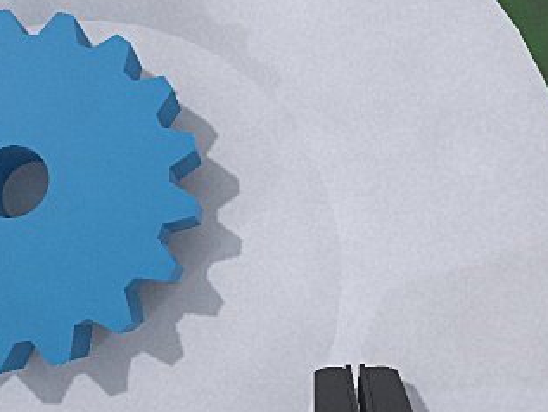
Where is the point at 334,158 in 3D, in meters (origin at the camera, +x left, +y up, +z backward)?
(-0.010, 0.008, -0.103)

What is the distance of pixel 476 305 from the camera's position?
9.2 cm

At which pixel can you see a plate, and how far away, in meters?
(308, 186), 0.104 meters

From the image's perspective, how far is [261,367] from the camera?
99mm

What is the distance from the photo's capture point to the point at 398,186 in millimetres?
99

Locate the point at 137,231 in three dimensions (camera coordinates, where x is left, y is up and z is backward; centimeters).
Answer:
(2.0, -0.4, -9.2)

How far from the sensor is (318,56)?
102 millimetres

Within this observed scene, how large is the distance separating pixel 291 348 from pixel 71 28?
6.0cm

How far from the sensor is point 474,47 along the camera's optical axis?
95 millimetres

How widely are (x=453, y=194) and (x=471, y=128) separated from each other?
1.0 centimetres

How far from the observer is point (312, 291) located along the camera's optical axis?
10.1 centimetres

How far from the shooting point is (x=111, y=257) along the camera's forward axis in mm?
91

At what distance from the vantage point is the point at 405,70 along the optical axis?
3.86 inches
